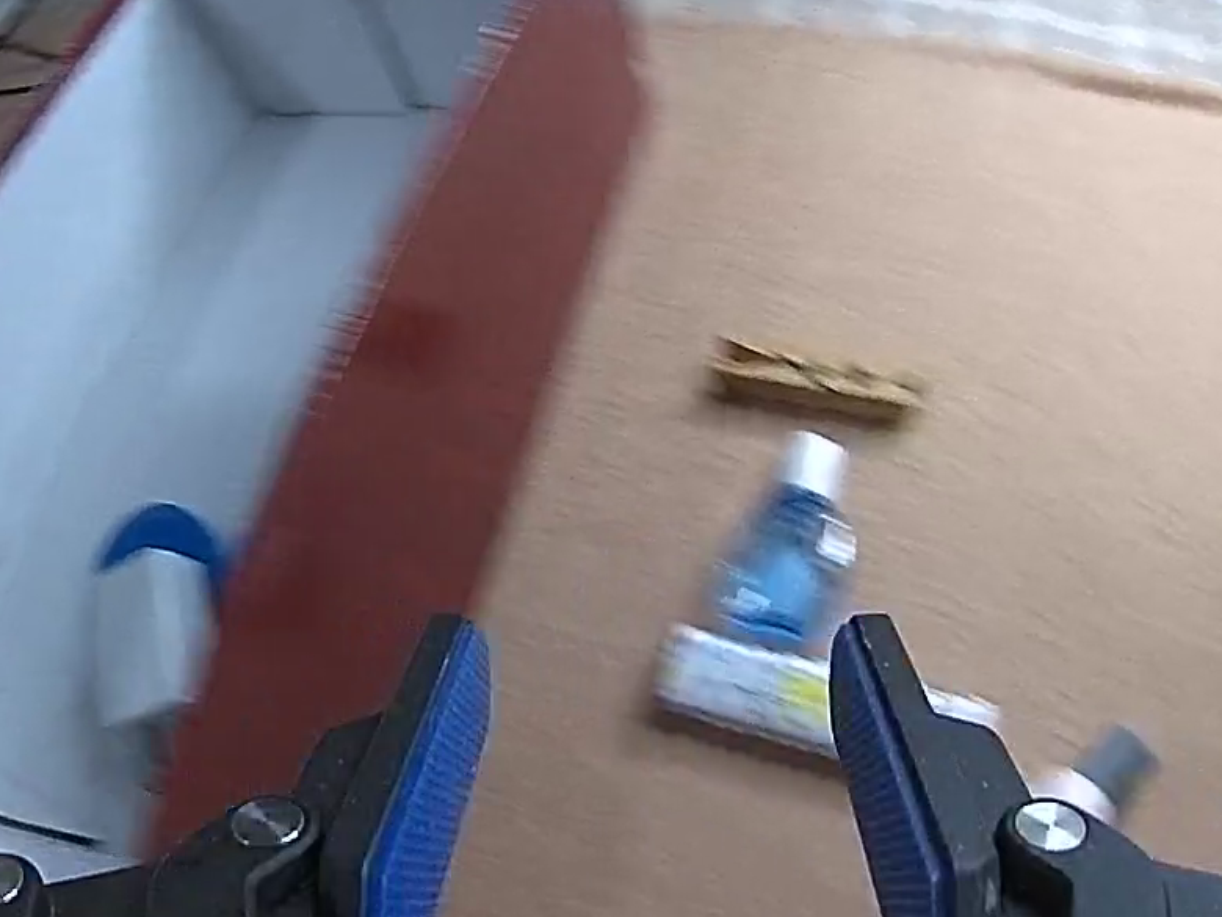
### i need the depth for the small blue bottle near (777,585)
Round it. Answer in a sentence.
That's 10 in.

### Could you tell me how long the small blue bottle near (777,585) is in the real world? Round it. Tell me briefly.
Approximately 2 in.

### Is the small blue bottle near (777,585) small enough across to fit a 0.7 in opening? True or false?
False

